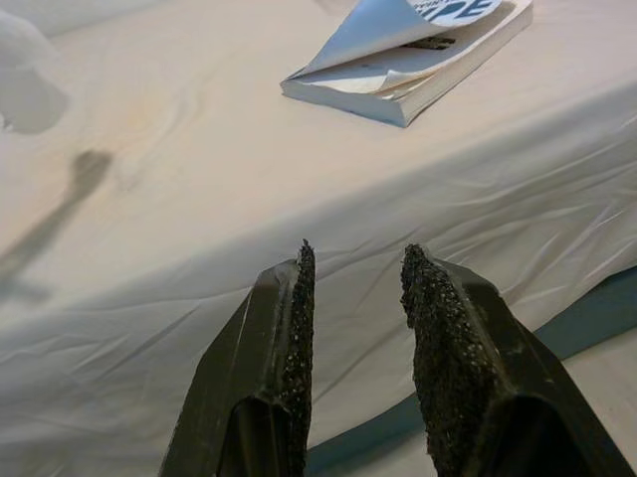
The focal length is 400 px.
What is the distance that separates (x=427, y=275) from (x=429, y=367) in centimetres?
1.9

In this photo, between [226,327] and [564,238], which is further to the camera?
[564,238]

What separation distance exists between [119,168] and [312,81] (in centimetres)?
17.6

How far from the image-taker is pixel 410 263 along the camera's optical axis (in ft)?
0.335

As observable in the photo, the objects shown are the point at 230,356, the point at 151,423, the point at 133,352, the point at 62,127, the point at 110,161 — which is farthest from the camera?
the point at 62,127

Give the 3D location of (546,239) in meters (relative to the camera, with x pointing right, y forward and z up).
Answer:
(0.176, 0.314, -0.004)

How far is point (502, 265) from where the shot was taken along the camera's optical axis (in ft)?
1.035

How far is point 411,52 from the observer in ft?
1.071

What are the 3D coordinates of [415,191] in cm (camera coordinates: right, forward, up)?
(6.2, 26.3, 2.8)

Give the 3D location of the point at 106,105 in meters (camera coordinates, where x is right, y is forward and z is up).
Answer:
(-0.238, 0.451, 0.144)

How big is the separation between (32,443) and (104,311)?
11.7 cm

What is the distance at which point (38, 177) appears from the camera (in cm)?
34.9

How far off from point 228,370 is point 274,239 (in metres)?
0.191

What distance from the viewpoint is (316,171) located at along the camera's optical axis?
0.278m

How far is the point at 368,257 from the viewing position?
0.891 feet

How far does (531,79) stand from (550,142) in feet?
0.203

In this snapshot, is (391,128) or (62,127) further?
(62,127)

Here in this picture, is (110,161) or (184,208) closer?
(184,208)

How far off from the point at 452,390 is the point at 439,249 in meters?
0.224

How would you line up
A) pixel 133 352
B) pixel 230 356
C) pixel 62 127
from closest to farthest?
1. pixel 230 356
2. pixel 133 352
3. pixel 62 127

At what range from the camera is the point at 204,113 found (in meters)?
0.381

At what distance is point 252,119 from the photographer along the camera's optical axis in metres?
0.351

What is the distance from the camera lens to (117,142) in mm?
372
